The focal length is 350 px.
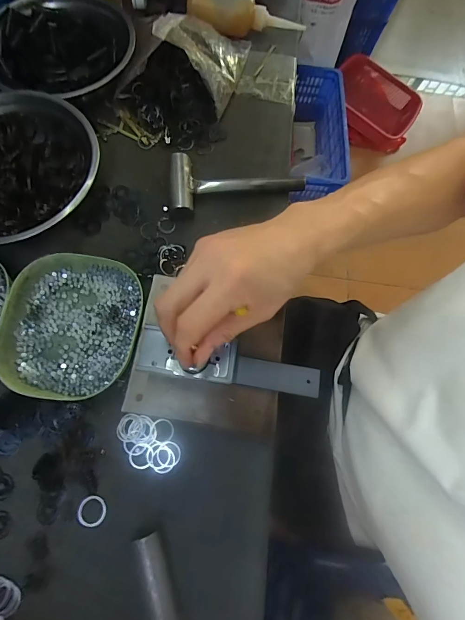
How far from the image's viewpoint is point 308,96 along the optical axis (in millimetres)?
1296

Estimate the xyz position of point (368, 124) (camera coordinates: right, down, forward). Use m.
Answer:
(0.531, -0.731, 1.350)

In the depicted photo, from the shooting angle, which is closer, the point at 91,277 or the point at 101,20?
the point at 91,277

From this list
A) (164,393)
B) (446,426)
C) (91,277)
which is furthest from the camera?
(91,277)

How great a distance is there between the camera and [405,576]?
30.1 cm

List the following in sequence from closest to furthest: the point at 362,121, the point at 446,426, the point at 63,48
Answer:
the point at 446,426
the point at 63,48
the point at 362,121

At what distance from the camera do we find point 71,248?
394mm

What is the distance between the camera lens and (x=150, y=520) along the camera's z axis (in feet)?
1.07

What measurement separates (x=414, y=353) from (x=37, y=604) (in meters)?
0.40

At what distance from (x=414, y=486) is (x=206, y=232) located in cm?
33.4

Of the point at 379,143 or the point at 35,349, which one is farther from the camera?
the point at 379,143

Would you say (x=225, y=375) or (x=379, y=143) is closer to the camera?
(x=225, y=375)

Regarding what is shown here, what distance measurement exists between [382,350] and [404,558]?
184 mm

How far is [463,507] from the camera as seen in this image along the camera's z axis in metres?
0.27

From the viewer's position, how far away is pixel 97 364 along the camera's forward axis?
36.1 cm

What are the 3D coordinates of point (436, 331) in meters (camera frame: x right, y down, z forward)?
(0.183, 0.019, 0.322)

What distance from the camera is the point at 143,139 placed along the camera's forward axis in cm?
45.5

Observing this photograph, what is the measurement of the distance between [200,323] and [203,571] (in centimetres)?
23.3

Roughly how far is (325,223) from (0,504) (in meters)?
0.39

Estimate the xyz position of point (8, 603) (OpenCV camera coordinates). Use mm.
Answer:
(-194, 252, 304)

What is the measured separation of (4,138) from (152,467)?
1.348 feet

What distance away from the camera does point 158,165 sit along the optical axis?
0.44 meters

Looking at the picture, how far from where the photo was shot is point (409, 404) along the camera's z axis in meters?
0.33
